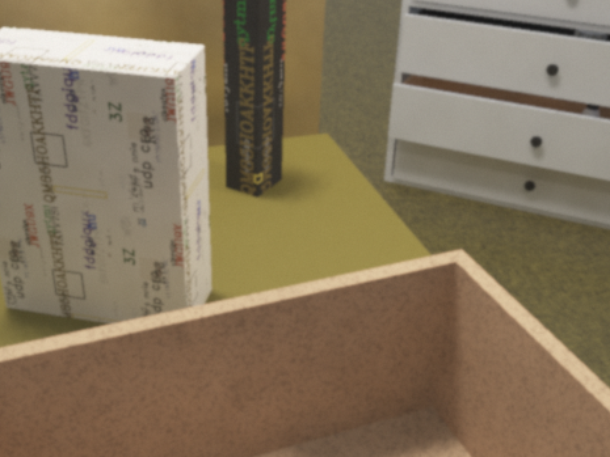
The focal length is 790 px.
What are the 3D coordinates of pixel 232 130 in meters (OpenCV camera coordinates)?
(-0.069, -0.093, 0.750)

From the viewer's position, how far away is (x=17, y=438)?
41.0 cm

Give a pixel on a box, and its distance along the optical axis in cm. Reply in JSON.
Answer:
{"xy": [253, 81], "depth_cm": 71.2}

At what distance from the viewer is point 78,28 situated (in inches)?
31.97

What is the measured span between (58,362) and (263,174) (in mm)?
400

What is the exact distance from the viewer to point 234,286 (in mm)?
647

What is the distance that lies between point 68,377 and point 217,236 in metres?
0.318

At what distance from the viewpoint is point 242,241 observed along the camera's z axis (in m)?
0.705

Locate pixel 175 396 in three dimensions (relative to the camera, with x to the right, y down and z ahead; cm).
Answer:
(-7.2, 9.3, 43.8)

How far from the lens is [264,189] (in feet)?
2.555

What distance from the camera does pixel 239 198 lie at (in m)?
0.771

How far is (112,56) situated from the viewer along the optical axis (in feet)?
1.670

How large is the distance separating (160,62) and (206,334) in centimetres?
18.6

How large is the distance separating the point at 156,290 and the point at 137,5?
0.378 meters

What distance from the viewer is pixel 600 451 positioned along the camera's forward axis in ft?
1.254
